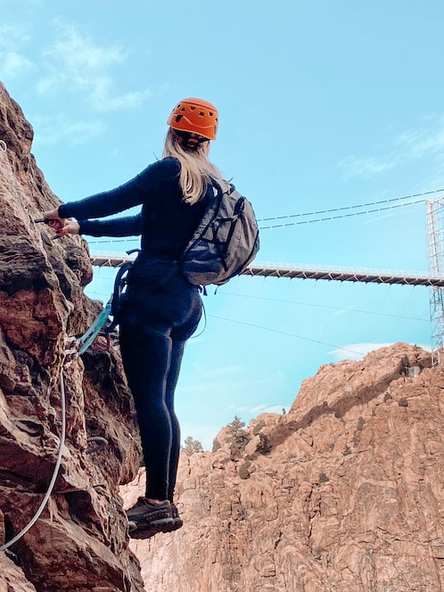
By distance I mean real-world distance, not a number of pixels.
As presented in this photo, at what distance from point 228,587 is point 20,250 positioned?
2483 cm

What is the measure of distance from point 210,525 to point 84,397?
2396cm

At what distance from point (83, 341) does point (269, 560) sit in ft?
79.5

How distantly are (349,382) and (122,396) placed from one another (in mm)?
27234

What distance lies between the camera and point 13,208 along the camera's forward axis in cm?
487

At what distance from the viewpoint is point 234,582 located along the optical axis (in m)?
28.3

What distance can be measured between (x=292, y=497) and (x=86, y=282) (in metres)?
24.3

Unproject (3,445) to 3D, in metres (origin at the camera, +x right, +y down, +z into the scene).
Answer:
(-0.92, 0.63, 4.43)

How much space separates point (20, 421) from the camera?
15.1 feet

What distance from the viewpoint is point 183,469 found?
3251 cm

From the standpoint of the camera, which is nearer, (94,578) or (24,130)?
(94,578)

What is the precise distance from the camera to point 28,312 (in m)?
4.71

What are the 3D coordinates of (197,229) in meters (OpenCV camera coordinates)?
(-0.12, -0.32, 5.19)

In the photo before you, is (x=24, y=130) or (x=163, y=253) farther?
(x=24, y=130)

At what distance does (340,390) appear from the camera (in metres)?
33.1

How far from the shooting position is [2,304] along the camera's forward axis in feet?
15.2

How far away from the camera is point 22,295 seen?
4662mm

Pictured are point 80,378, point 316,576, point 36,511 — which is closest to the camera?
point 36,511

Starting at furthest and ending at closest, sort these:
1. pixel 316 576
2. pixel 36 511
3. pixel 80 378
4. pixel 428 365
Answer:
pixel 428 365
pixel 316 576
pixel 80 378
pixel 36 511

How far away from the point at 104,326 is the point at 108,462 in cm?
100

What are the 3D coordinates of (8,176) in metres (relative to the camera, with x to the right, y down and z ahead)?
(-1.03, -0.58, 5.06)

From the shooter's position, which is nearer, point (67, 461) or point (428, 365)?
point (67, 461)

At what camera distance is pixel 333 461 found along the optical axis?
1201 inches
